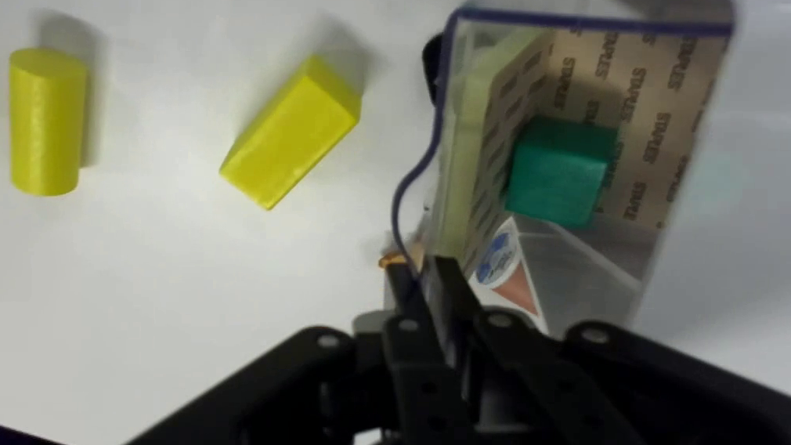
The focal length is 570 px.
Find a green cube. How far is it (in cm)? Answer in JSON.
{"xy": [560, 170], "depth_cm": 20.8}
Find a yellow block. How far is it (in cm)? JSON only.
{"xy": [290, 132], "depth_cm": 23.9}
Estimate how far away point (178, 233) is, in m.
0.312
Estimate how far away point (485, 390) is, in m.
0.120
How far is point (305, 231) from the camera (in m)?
0.302
